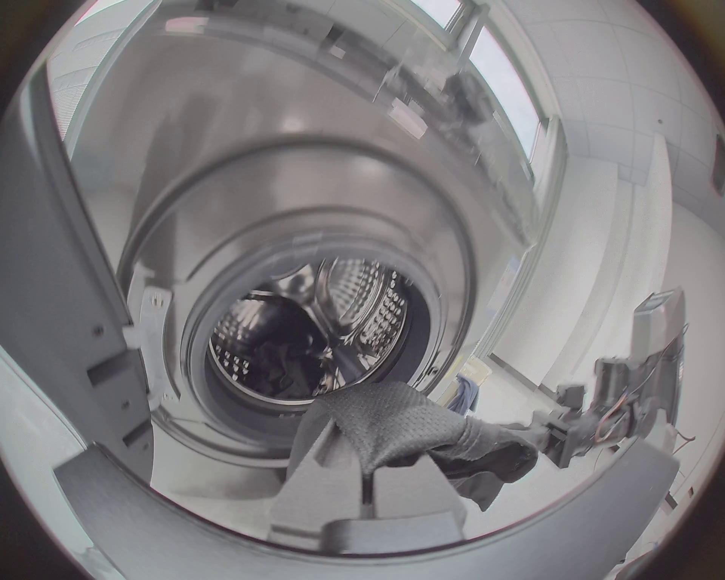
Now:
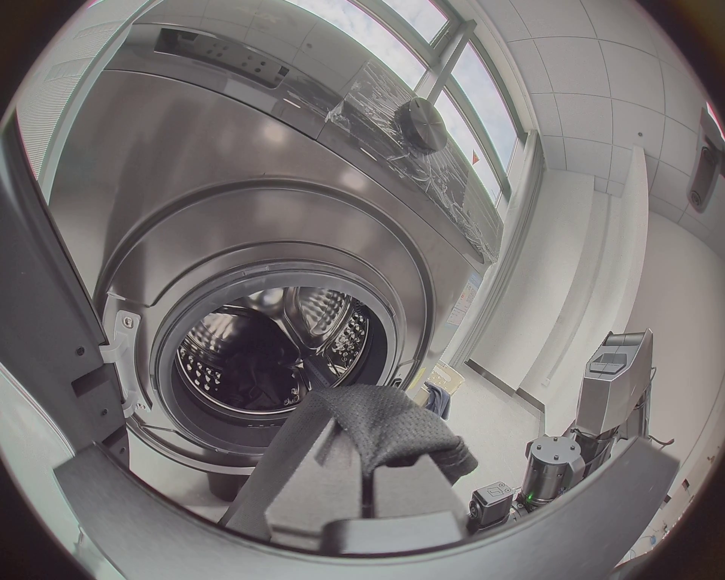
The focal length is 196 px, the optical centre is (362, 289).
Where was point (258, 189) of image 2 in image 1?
[309, 149]
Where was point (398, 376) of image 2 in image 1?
[435, 364]
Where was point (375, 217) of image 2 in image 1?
[427, 187]
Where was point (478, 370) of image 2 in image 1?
[501, 364]
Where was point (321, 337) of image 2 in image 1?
[349, 326]
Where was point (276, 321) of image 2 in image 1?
[306, 308]
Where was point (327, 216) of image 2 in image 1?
[380, 183]
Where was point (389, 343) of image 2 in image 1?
[432, 327]
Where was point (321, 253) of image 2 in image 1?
[373, 224]
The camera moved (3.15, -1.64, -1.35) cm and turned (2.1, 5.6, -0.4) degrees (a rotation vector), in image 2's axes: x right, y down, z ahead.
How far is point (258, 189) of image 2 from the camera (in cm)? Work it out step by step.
In image 1: (309, 149)
Lens distortion: too large to triangulate
Depth: about 12.6 cm
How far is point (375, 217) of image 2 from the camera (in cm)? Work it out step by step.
In image 1: (427, 187)
Lens distortion: too large to triangulate
Depth: about 18.5 cm
